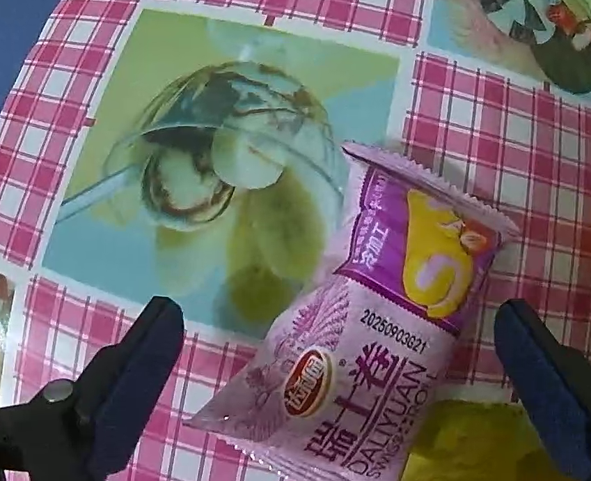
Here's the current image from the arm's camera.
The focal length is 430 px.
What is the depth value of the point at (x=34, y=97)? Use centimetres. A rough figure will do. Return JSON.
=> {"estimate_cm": 16}
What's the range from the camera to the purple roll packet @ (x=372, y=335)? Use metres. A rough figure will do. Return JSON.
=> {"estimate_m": 0.11}
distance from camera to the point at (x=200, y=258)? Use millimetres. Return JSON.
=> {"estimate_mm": 145}
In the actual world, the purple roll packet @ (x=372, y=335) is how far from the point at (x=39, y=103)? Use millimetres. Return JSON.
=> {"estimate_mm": 161}
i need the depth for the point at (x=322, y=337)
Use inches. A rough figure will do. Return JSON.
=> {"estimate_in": 4}
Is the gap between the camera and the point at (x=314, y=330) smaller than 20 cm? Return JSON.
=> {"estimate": true}
